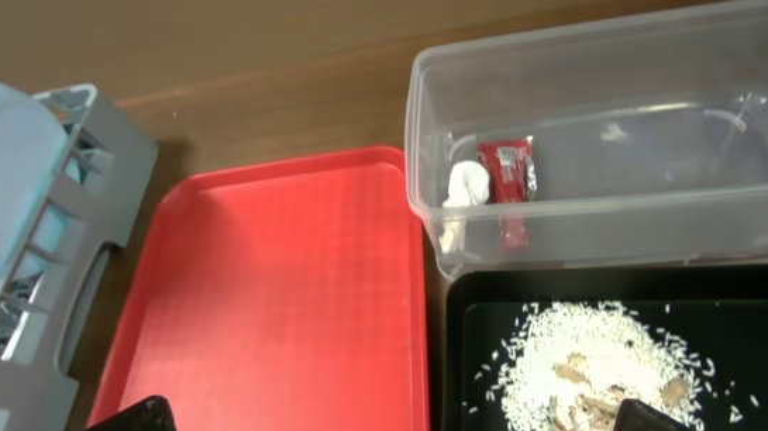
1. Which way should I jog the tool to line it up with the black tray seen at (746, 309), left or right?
Easy: right.
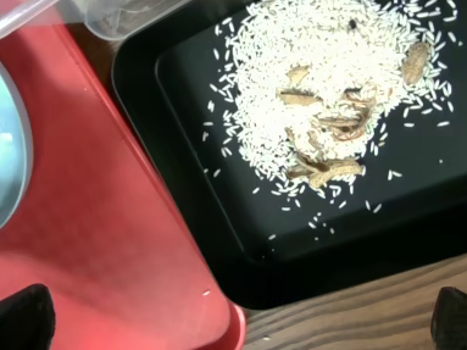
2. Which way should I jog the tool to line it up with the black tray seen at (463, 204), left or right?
Easy: right.
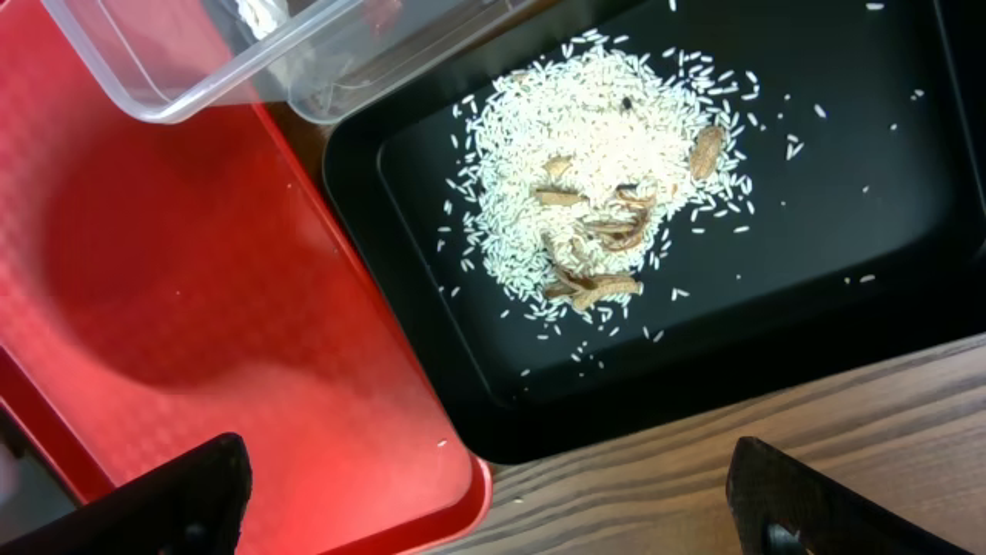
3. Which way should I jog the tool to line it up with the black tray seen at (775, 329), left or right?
Easy: right.
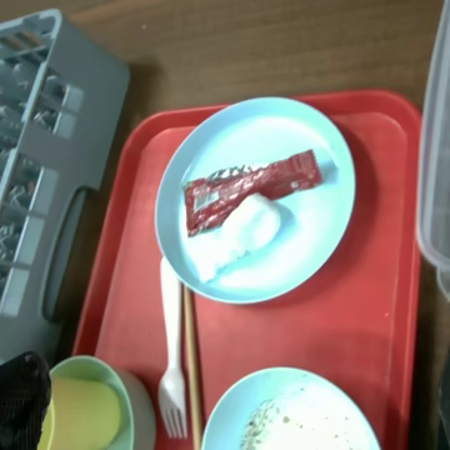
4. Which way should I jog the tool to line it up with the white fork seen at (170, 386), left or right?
Easy: left.
